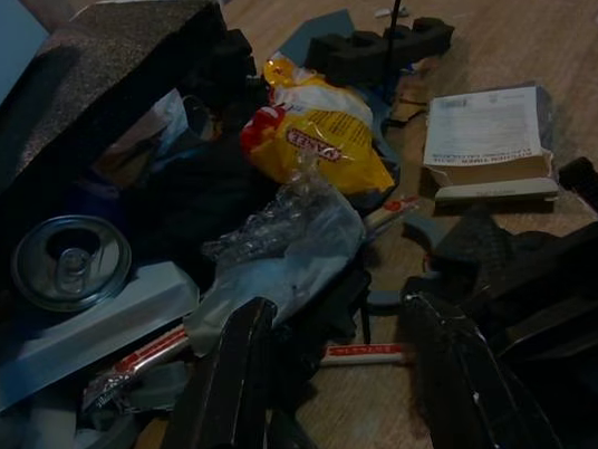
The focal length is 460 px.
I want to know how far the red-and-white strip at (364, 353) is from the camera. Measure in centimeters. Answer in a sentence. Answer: From where the picture was taken, the red-and-white strip at (364, 353) is about 22.8 cm away.
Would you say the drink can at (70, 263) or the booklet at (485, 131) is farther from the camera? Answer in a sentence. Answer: In this photo, of the drink can at (70, 263) and the booklet at (485, 131), the more distant one is the booklet.
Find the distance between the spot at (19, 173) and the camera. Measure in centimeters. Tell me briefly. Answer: The depth of the spot at (19, 173) is 18.7 cm.
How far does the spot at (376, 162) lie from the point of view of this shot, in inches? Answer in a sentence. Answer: From the lens, the spot at (376, 162) is about 9.6 in away.
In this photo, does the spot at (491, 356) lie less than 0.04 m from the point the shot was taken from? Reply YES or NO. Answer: NO
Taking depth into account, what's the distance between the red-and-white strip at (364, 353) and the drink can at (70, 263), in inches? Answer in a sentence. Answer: A straight line from the red-and-white strip at (364, 353) to the drink can at (70, 263) would be 5.8 in long.
